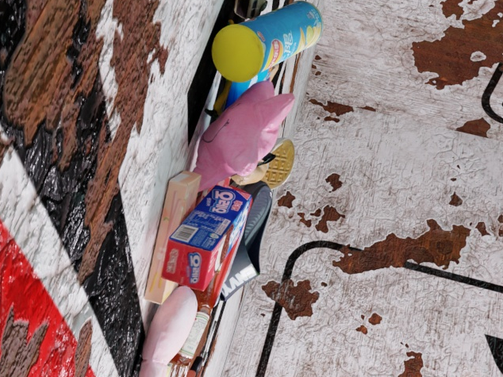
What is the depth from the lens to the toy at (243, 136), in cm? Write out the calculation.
Edge pixels: (285, 93), (198, 191)
Real span across the line of sight ≈ 17.2 cm
Span in the image = √((285 − 198)² + (191 − 93)²) = 131 px
Focal length ≈ 730 px
Depth = focal length × real span / span in the image = 730 × 17.2 / 131 = 95.8 cm
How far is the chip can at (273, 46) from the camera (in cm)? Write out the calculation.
Edge pixels: (214, 65), (317, 9)
Real span across the line of sight ≈ 15.8 cm
Span in the image = √((317 − 214)² + (65 − 9)²) = 117 px
Depth = focal length × real span / span in the image = 730 × 15.8 / 117 = 98.6 cm
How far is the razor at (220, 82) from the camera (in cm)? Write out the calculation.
Edge pixels: (232, 20), (207, 114)
Real span across the line of sight ≈ 13.2 cm
Span in the image = √((232 − 207)² + (114 − 20)²) = 97 px
Depth = focal length × real span / span in the image = 730 × 13.2 / 97 = 99.3 cm
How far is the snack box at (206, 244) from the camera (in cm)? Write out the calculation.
Edge pixels: (236, 189), (175, 283)
Real span across the line of sight ≈ 14.0 cm
Span in the image = √((236 − 175)² + (283 − 189)²) = 112 px
Depth = focal length × real span / span in the image = 730 × 14.0 / 112 = 91.2 cm
